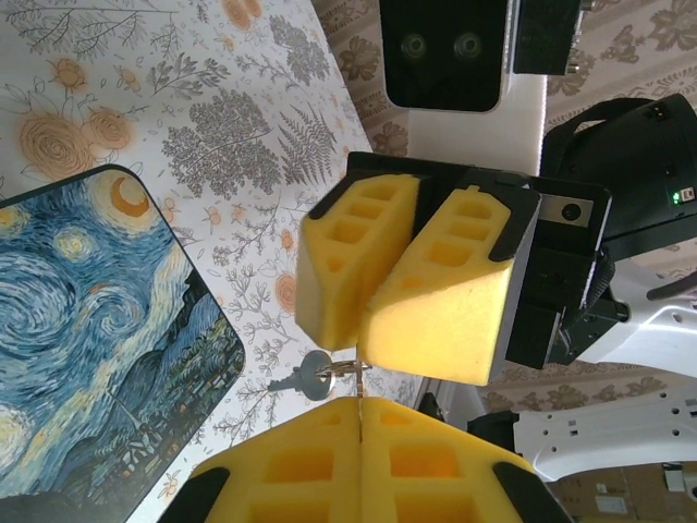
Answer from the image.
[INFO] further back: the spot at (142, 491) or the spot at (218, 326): The spot at (218, 326).
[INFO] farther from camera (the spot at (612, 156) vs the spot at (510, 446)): The spot at (510, 446).
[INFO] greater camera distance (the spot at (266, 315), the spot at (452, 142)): The spot at (266, 315).
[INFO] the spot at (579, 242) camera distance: 148mm.
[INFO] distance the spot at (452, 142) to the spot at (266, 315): 263mm.
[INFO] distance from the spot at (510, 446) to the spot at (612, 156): 387mm.
